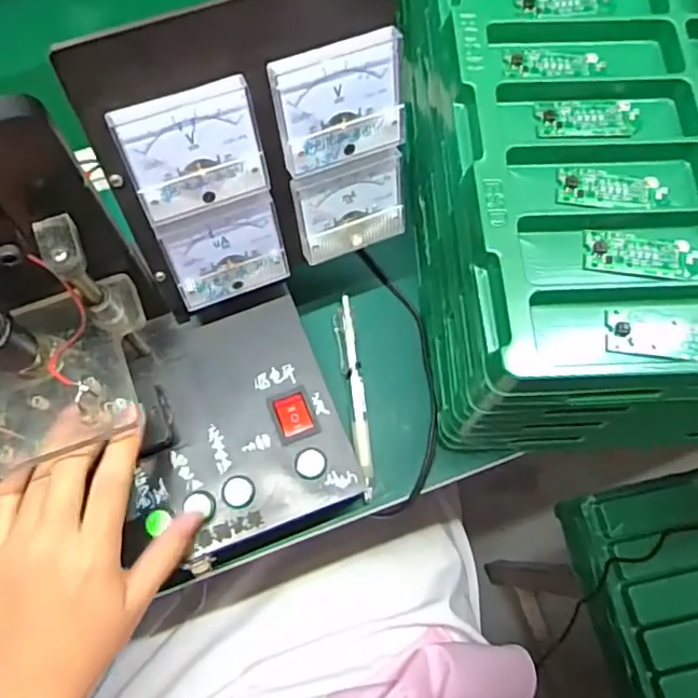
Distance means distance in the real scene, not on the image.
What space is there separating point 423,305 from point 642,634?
16.46 inches

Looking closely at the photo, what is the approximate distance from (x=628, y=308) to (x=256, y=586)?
0.463 meters

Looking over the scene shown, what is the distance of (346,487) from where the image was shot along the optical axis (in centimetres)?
35.3

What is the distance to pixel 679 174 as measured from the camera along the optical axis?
1.151ft

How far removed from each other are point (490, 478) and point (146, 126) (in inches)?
37.52

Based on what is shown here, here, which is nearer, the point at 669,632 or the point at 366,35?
the point at 366,35

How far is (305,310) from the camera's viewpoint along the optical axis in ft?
1.433

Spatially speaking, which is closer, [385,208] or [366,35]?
[366,35]

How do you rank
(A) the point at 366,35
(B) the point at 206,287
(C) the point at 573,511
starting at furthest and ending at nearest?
(C) the point at 573,511 → (B) the point at 206,287 → (A) the point at 366,35

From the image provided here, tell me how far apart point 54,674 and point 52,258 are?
19.9cm

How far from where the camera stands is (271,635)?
1.887 feet

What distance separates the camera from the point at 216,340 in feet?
1.254

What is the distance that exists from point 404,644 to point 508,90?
467 mm

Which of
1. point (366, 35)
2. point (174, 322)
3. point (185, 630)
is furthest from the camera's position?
point (185, 630)

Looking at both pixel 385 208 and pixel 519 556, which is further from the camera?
pixel 519 556

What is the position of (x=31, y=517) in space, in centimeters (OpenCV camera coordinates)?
(-16.0, 8.5, 29.6)

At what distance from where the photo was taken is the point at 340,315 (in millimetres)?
437

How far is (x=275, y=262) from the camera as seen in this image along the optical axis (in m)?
0.354

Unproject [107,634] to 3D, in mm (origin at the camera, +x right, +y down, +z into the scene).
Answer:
(-121, 143, 296)

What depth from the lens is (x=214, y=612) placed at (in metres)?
0.585

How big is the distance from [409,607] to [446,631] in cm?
4.0

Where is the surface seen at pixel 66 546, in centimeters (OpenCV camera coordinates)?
(-13.9, 9.7, 28.9)

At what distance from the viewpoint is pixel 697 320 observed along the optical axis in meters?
0.317
